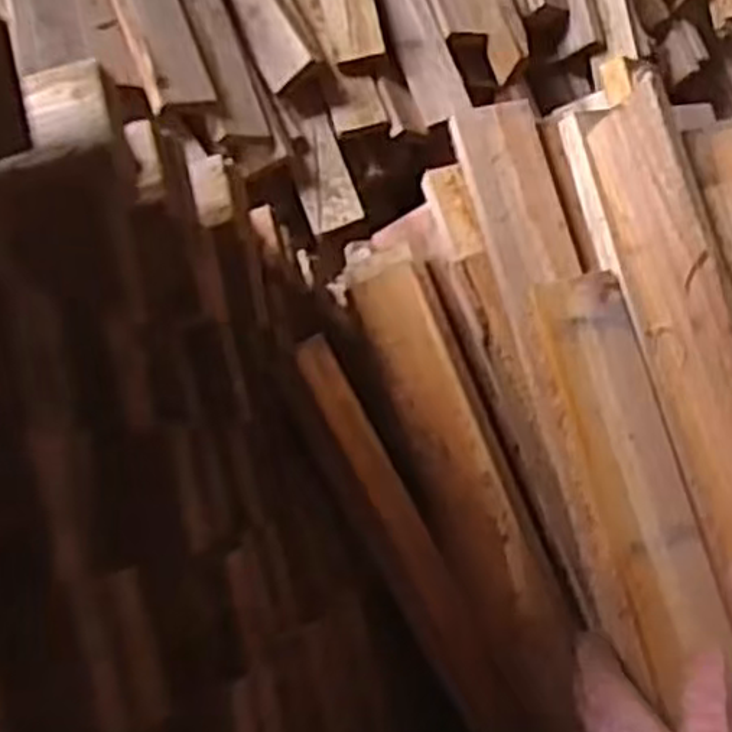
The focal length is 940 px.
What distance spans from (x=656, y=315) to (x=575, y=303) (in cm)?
5.0

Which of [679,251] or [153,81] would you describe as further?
[153,81]

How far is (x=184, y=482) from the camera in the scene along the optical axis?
39.6 centimetres

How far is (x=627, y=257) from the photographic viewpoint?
1.872 feet

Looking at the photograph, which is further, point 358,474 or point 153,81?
point 153,81

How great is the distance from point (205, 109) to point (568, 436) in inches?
19.37

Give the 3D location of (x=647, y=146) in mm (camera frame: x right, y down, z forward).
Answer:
(171, -133, 550)

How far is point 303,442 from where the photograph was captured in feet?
1.816

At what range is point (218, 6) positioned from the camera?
938mm

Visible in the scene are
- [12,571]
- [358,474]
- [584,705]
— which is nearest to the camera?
[12,571]

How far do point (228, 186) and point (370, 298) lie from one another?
0.433 feet

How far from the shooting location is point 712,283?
53.2cm

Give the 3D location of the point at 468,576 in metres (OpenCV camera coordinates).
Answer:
(0.067, 0.133, 0.595)

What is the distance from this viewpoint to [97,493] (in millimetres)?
346

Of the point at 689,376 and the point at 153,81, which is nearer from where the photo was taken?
the point at 689,376

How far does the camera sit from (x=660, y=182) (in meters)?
0.545

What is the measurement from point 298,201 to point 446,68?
0.209m

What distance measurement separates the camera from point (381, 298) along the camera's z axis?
2.109 ft

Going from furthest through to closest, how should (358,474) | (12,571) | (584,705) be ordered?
(358,474) > (584,705) > (12,571)

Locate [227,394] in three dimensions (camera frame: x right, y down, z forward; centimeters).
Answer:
(-6.6, 1.4, 48.5)

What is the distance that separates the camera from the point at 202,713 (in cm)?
35.6

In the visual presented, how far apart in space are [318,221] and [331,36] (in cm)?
19.3

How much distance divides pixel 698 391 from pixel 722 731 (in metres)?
0.197
